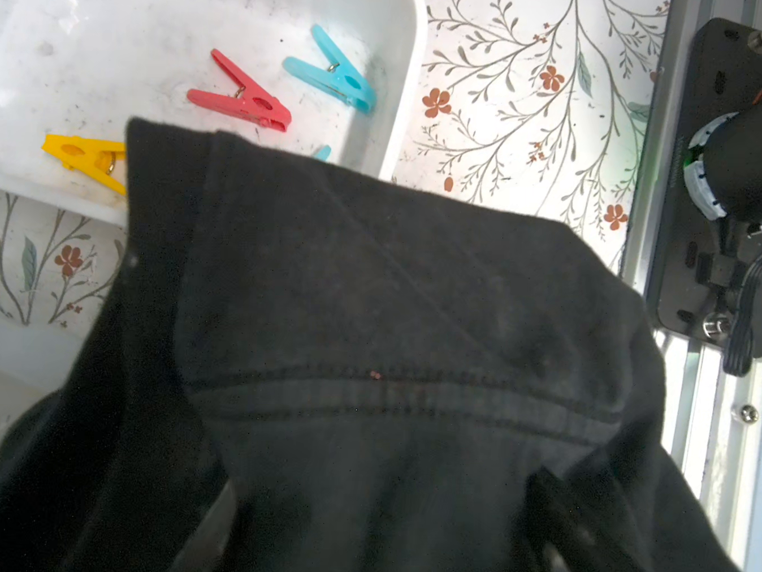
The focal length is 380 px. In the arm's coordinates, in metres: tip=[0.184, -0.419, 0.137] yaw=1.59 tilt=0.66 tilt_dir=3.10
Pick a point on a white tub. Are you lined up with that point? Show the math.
White tub: at (8, 38)
Going straight down, the gripper lands at: (373, 411)
Error right in the picture ≈ -0.203 m
Error up in the picture ≈ 0.192 m
Picture right, in the arm's axes = (cos(yaw), sin(yaw)) = (cos(1.59), sin(1.59)) = (-0.019, 1.000)
Picture up, in the arm's axes = (-sin(yaw), cos(yaw)) = (-1.000, -0.019)
Move = error right × picture right + error up × picture up = -0.203 × (-0.019, 1.000) + 0.192 × (-1.000, -0.019) = (-0.188, -0.207) m
New position = tip + move = (0.184, -0.419) + (-0.188, -0.207) = (-0.004, -0.626) m
Length of the move = √((-0.188)² + (-0.207)²) = 0.280 m
Lined up (within 0.02 m)? 0.280 ≥ 0.02, so no
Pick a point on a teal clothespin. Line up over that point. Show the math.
Teal clothespin: at (340, 80)
Going straight down, the gripper lands at: (373, 411)
Error right in the picture ≈ -0.020 m
Error up in the picture ≈ 0.179 m
Picture right, in the arm's axes = (cos(yaw), sin(yaw)) = (cos(1.59), sin(1.59)) = (-0.019, 1.000)
Picture up, in the arm's axes = (-sin(yaw), cos(yaw)) = (-1.000, -0.019)
Move = error right × picture right + error up × picture up = -0.020 × (-0.019, 1.000) + 0.179 × (-1.000, -0.019) = (-0.179, -0.023) m
New position = tip + move = (0.184, -0.419) + (-0.179, -0.023) = (0.005, -0.442) m
Length of the move = √((-0.179)² + (-0.023)²) = 0.180 m
Already lined up (within 0.02 m)? 0.180 ≥ 0.02, so no
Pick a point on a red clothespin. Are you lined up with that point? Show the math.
Red clothespin: at (253, 104)
Going straight down, the gripper lands at: (373, 411)
Error right in the picture ≈ -0.069 m
Error up in the picture ≈ 0.160 m
Picture right, in the arm's axes = (cos(yaw), sin(yaw)) = (cos(1.59), sin(1.59)) = (-0.019, 1.000)
Picture up, in the arm's axes = (-sin(yaw), cos(yaw)) = (-1.000, -0.019)
Move = error right × picture right + error up × picture up = -0.069 × (-0.019, 1.000) + 0.160 × (-1.000, -0.019) = (-0.159, -0.072) m
New position = tip + move = (0.184, -0.419) + (-0.159, -0.072) = (0.025, -0.491) m
Length of the move = √((-0.159)² + (-0.072)²) = 0.175 m
Lined up (within 0.02 m)? 0.175 ≥ 0.02, so no
